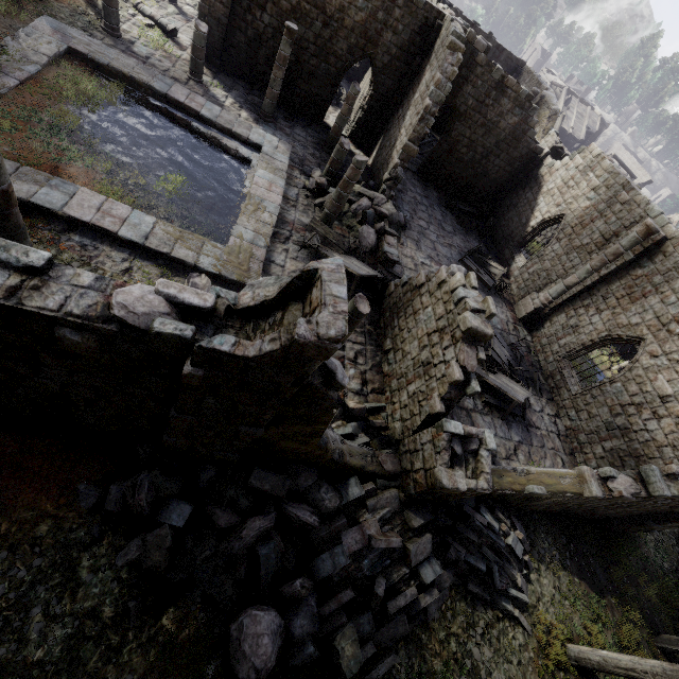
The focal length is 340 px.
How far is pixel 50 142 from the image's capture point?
10.4 meters

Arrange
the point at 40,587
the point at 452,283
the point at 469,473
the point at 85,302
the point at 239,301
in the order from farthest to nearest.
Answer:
the point at 452,283, the point at 469,473, the point at 40,587, the point at 239,301, the point at 85,302

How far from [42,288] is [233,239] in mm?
8111

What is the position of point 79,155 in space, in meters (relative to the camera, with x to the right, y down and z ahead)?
(-8.13, -5.75, 10.60)

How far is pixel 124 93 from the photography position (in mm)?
13344

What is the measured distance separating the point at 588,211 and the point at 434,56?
1061 centimetres

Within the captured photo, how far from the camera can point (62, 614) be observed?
519 centimetres

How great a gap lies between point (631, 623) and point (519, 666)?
538 cm

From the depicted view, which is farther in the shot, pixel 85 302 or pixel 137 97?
pixel 137 97

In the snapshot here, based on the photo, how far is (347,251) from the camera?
1413 cm

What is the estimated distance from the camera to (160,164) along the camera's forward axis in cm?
1234

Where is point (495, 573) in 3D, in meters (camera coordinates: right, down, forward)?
(4.08, 6.10, 8.85)

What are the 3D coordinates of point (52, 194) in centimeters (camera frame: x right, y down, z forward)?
(-755, -381, 893)

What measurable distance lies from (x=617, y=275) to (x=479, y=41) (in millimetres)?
13144

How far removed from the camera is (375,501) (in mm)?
7820

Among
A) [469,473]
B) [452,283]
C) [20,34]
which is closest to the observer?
[469,473]

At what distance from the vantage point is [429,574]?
7.86 m

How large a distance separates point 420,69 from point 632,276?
551 inches

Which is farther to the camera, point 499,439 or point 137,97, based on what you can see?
point 137,97

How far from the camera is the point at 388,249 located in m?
14.6

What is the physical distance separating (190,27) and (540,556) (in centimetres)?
2900

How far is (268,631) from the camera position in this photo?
5.86m
